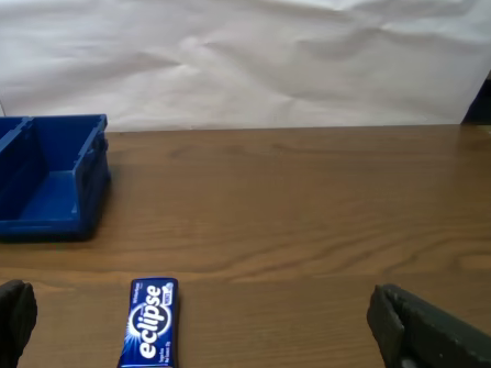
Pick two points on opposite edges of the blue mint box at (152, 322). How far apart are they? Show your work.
True span ≈ 3.5 cm
Opposite edges: (128, 321), (176, 323)
Span in pixels = √((176 − 128)² + (323 − 321)²) = 48 px
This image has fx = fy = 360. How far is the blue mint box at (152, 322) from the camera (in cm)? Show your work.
Depth = focal length × true span / span in pixels = 360 × 3.5 / 48 = 26.2 cm
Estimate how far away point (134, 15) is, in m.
0.509
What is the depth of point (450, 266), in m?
0.344
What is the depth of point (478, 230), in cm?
39.3
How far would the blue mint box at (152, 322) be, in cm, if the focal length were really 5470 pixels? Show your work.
Depth = focal length × true span / span in pixels = 5470 × 3.5 / 48 = 398.9 cm
